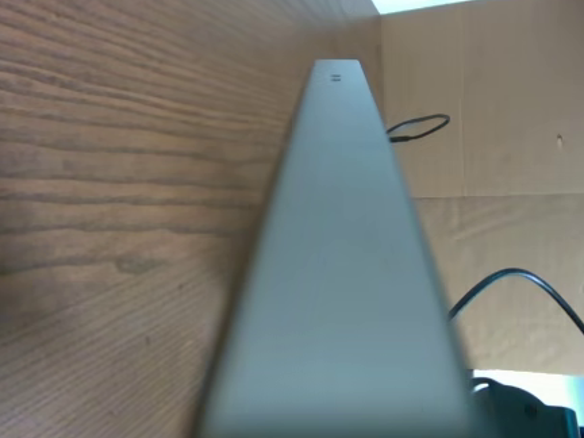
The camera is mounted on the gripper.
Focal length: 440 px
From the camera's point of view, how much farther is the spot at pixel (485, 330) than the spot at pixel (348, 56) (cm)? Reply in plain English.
Something like 28.4 centimetres.
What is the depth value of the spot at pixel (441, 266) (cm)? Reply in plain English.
Roughly 99.0 centimetres.
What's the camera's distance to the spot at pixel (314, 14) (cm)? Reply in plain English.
Somewhere near 52.6 centimetres.
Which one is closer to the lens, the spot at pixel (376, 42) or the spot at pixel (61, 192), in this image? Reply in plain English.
The spot at pixel (61, 192).
